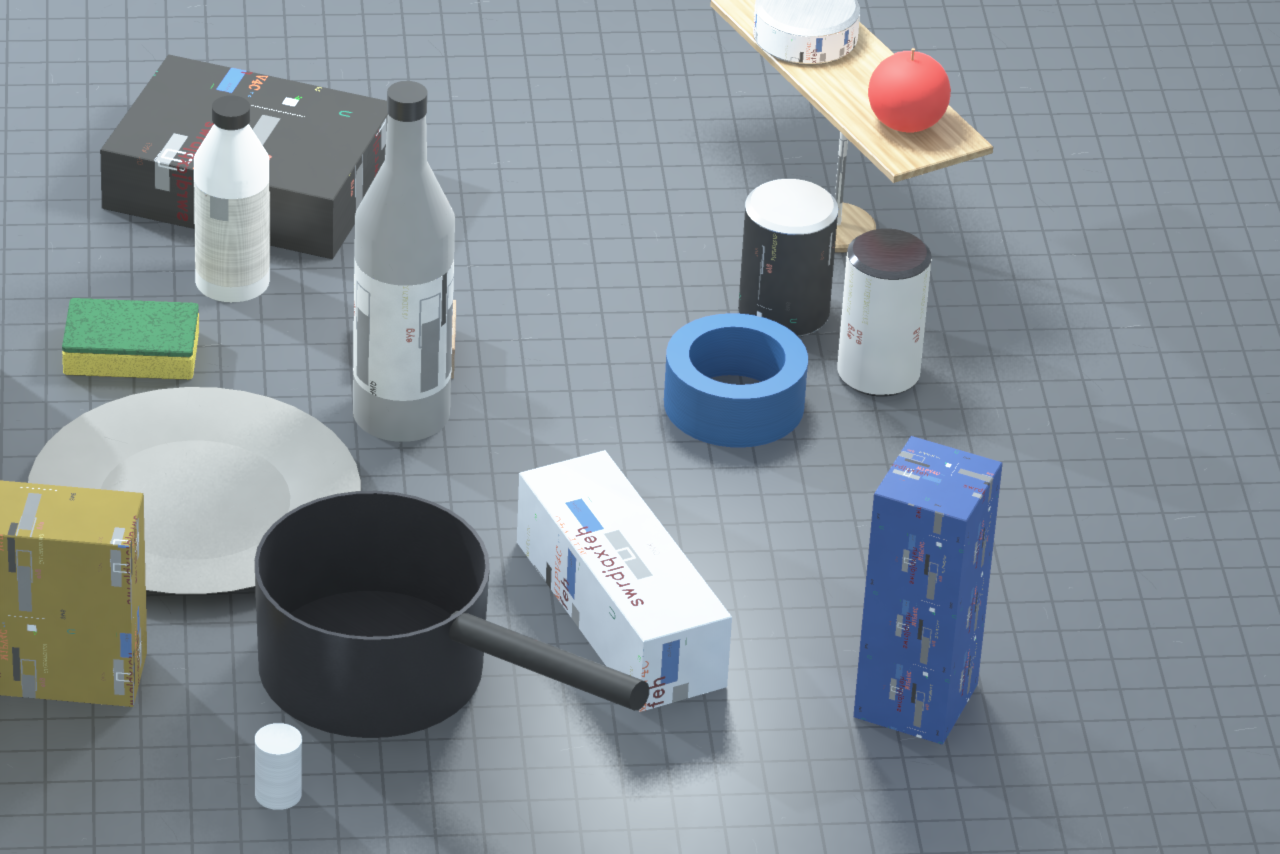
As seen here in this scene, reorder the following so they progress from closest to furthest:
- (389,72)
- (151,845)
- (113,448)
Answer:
(151,845)
(113,448)
(389,72)

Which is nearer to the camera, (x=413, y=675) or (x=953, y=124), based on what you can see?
(x=413, y=675)

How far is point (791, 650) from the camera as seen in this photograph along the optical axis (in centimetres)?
368.4

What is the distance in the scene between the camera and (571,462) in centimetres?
374.0

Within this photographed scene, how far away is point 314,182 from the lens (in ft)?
13.22

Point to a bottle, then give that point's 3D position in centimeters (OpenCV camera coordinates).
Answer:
(403, 284), at (-17.9, -10.8, 377.0)

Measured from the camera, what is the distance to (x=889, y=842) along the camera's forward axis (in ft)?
11.55

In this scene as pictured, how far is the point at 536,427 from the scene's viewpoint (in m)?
3.88

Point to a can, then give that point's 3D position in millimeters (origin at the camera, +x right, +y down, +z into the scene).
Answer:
[807,29], at (135, -320, 3997)

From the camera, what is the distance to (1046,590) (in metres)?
3.75

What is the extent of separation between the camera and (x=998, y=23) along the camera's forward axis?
4373 mm

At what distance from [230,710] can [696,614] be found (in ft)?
1.13

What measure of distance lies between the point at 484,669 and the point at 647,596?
0.14 metres

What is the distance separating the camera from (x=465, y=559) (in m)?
3.65

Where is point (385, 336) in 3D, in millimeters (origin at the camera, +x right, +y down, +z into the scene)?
(-195, -69, 3802)

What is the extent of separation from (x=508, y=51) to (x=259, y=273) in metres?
0.42

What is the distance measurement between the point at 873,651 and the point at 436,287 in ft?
1.53

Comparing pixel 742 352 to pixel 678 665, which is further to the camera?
pixel 742 352

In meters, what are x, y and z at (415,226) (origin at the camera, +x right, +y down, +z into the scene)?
(-0.169, -0.151, 3.746)
